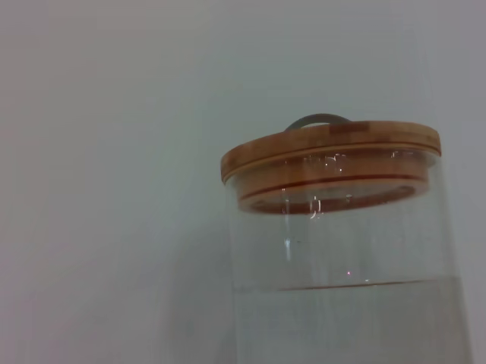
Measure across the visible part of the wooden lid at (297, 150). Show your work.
True size ≈ 13.4 cm
Edge pixels: (222, 160), (437, 133)
Apparent size = √((437 - 222)² + (160 - 133)²) = 217 px
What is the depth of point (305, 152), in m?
0.262
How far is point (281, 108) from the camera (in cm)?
45.9
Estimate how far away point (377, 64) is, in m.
0.491
